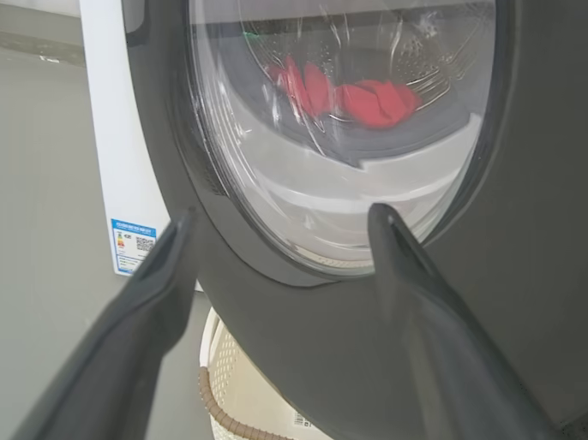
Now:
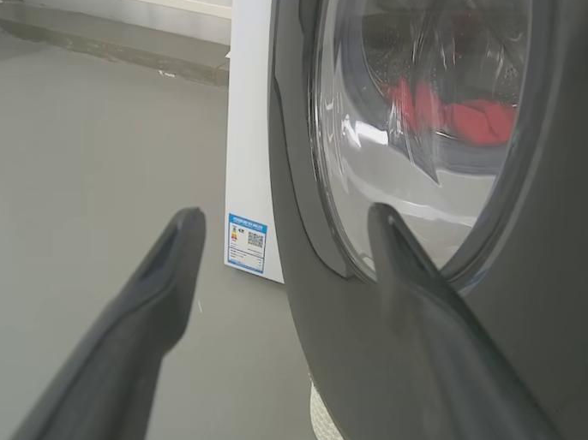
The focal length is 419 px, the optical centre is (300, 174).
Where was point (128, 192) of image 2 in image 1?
out of view
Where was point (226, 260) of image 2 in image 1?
[117, 269]
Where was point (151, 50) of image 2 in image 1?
[28, 35]
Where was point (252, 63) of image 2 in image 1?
[109, 49]
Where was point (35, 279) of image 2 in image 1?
out of view
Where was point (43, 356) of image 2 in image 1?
out of view
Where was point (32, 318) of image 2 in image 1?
out of view
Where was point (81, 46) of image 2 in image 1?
out of view
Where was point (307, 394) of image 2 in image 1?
[208, 405]
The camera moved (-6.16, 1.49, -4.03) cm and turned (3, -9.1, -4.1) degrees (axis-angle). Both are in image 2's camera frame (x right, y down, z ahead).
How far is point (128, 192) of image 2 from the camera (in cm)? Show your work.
Match in image 1: out of view, so can't triangulate
Estimated depth ≈ 79.1 cm
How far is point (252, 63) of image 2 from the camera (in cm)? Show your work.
Match in image 1: (109, 49)
Lens distortion: small
Without the rotation = (109, 49) rotated by (-3, 9.1, 4.1) degrees = (194, 69)
Parallax in x = 194 − 252 = -58 px
Pixels from centre = 194 − 300 = -106 px
Depth = (focal length × move right − pixels from centre × move ahead) / parallax = (419 × (-6.16) − (-106) × (-4.03)) / (-58) = (-2581.04 − 427.18) / (-58) = -3008.22 / (-58) = 51.9 cm
